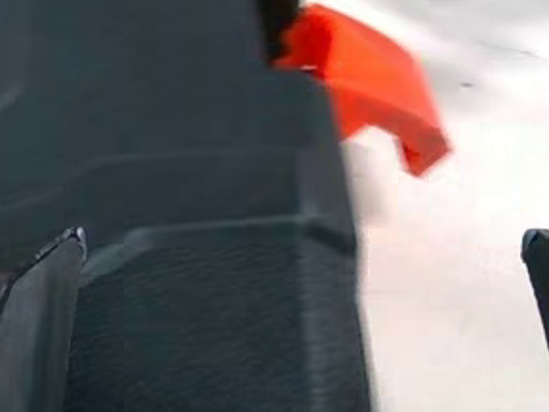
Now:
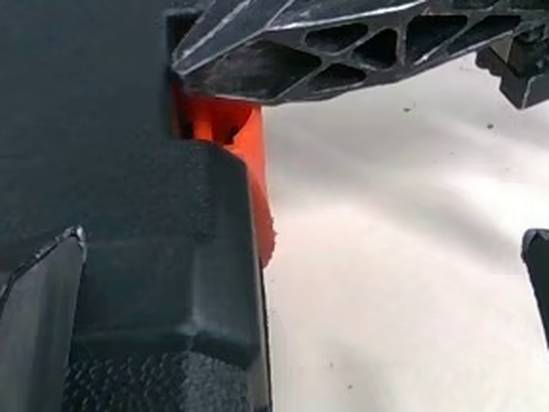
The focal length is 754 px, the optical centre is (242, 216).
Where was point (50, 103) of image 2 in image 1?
[152, 41]
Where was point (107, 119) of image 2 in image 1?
[205, 52]
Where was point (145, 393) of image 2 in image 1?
[266, 268]
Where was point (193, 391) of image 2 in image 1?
[307, 267]
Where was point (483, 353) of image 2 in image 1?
hidden
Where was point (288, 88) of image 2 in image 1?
moved
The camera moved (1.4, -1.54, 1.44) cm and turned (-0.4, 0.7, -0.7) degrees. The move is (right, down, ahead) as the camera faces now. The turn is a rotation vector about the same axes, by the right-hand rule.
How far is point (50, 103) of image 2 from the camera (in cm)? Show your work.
Match in image 1: (152, 41)
Lens distortion: small
With the camera's turn undone = (152, 41) rotated by (0.4, -0.7, 0.7) degrees = (145, 34)
Parallax in x = 145 - 50 = 95 px
Pixels from centre = 145 - 242 = -97 px
Depth = (focal length * move right - pixels from centre * move ahead) / parallax = (754 * 1.4 - (-97) * 1.44) / 95 = (1055.6 - (-139.68)) / 95 = 1195.28 / 95 = 12.6 cm
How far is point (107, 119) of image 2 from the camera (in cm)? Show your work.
Match in image 1: (205, 52)
Lens distortion: small
With the camera's turn undone = (205, 52) rotated by (0.4, -0.7, 0.7) degrees = (198, 46)
Parallax in x = 198 - 107 = 91 px
Pixels from centre = 198 - 242 = -44 px
Depth = (focal length * move right - pixels from centre * move ahead) / parallax = (754 * 1.4 - (-44) * 1.44) / 91 = (1055.6 - (-63.36)) / 91 = 1118.96 / 91 = 12.3 cm
